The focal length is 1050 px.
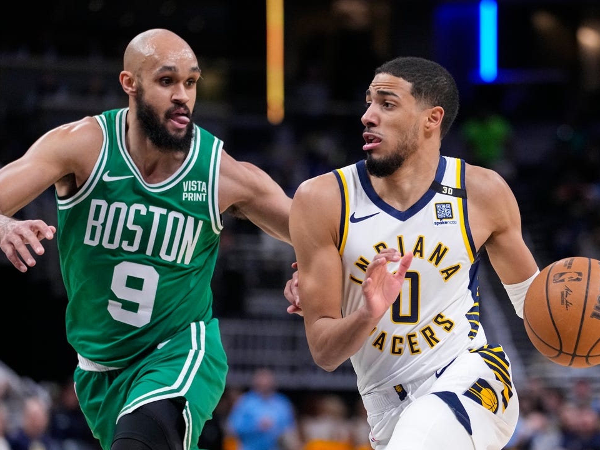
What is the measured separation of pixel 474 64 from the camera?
26363 mm

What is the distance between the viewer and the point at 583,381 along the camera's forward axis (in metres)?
14.3

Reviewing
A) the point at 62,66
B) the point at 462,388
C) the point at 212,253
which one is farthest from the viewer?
the point at 62,66

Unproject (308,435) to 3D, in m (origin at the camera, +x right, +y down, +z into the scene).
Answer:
(0.13, 3.21, 16.08)

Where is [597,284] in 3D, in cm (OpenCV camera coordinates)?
(148, 29, 521)

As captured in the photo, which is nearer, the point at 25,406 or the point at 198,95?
the point at 25,406

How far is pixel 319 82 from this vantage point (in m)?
24.8

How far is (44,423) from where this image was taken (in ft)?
40.8

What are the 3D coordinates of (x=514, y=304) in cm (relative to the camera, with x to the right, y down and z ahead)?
(120, 45, 589)

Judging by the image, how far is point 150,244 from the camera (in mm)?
5732

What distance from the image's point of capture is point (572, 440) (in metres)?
12.8

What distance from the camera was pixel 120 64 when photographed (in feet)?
76.6

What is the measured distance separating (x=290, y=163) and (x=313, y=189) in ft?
51.1

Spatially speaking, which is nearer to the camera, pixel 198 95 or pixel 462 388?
pixel 462 388

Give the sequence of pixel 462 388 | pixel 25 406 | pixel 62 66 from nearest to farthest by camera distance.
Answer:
pixel 462 388
pixel 25 406
pixel 62 66

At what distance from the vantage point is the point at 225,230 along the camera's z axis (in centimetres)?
1874

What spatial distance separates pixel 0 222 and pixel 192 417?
1411 millimetres

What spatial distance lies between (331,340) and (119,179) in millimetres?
1674

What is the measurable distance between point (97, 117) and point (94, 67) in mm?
17215

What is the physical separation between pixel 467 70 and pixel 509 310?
30.7 ft

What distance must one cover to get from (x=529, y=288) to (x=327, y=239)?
1086 millimetres

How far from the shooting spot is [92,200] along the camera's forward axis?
18.9 feet

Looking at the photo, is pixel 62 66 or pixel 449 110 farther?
pixel 62 66
